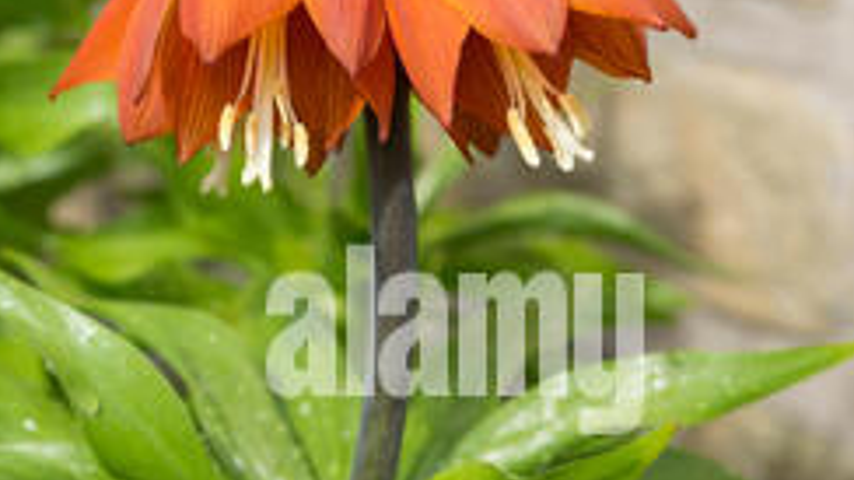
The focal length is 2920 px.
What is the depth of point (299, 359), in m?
0.763
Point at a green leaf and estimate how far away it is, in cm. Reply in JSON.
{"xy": [638, 401], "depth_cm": 70.0}
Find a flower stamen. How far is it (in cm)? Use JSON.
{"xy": [544, 113], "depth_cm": 58.0}
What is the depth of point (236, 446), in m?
0.735
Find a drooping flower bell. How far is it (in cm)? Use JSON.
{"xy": [250, 22], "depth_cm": 54.2}
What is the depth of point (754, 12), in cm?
94.4
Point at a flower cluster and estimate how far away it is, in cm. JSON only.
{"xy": [365, 8], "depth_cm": 55.1}
